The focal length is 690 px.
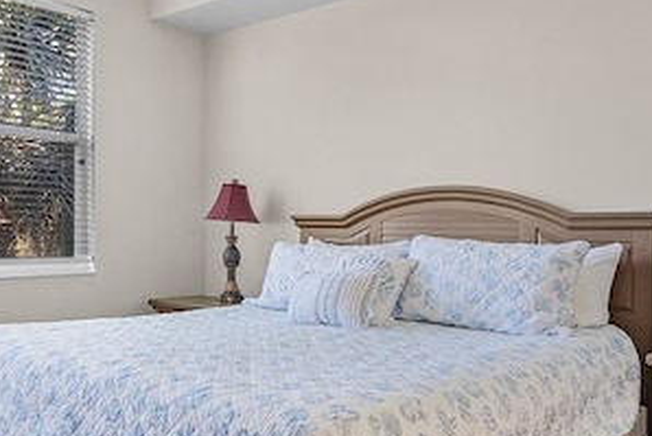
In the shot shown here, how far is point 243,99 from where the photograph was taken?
4532 mm

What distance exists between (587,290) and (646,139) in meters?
0.71

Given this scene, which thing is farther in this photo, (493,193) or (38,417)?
(493,193)

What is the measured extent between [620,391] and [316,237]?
1.98 meters

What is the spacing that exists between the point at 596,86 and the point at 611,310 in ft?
3.26

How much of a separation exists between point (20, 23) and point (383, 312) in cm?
262

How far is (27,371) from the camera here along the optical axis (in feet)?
6.98

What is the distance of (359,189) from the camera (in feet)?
12.8

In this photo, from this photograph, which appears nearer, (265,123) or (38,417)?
(38,417)

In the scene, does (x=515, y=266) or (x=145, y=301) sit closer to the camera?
(x=515, y=266)

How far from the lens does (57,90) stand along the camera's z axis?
4036 mm

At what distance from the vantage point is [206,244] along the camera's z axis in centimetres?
477

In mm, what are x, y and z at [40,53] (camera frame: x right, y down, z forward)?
(-1617, -924, 3954)

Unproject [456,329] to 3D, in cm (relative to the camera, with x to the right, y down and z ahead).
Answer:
(53, 46, 277)

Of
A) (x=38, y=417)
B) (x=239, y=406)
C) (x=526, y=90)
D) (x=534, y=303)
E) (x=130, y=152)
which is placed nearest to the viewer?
(x=239, y=406)

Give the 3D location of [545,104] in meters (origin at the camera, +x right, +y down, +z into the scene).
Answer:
(1.03, -0.53, 3.22)

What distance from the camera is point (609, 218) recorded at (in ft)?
9.69

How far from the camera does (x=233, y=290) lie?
4.18m

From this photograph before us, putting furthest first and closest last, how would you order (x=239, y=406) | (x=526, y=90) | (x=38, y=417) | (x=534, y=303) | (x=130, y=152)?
(x=130, y=152)
(x=526, y=90)
(x=534, y=303)
(x=38, y=417)
(x=239, y=406)

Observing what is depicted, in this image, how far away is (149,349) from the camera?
2197 mm

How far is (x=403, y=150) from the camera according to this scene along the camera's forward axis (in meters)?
3.73

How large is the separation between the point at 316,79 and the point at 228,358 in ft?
7.97

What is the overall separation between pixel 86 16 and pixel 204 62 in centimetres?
89
